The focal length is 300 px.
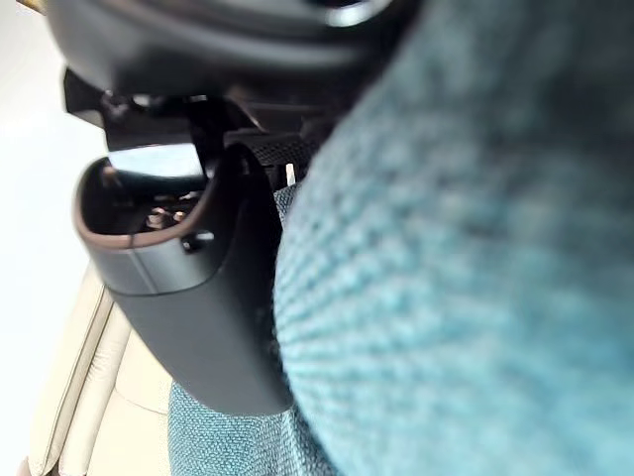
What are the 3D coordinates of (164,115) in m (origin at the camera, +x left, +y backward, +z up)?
(0.025, -0.046, 0.020)

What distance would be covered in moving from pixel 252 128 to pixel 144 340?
0.179ft

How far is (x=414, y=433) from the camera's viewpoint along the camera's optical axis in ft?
0.140

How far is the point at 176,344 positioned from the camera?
0.218 ft

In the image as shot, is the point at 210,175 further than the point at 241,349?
No

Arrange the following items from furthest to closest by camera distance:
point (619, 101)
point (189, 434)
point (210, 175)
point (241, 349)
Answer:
point (189, 434) → point (241, 349) → point (210, 175) → point (619, 101)

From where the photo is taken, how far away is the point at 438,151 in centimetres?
3.0

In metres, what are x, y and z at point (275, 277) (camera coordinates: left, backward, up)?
(0.011, -0.067, -0.008)

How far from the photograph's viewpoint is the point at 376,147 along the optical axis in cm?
3.4

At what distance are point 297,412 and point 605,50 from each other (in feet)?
0.257

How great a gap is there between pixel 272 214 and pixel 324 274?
3.2 cm

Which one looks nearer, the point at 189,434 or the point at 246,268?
the point at 246,268

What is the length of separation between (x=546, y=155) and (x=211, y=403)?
86mm

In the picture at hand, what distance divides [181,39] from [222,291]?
44mm

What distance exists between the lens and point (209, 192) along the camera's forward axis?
0.045m

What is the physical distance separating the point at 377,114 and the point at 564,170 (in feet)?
0.061

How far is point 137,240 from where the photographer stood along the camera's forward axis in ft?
0.151

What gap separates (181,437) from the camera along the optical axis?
0.111m

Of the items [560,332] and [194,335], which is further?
[194,335]

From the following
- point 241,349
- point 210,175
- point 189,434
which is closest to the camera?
point 210,175

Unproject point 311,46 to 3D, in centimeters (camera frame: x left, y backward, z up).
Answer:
(0.1, -3.2, 2.1)

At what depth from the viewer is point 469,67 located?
1.10 inches

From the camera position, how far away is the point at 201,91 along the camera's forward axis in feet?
0.160
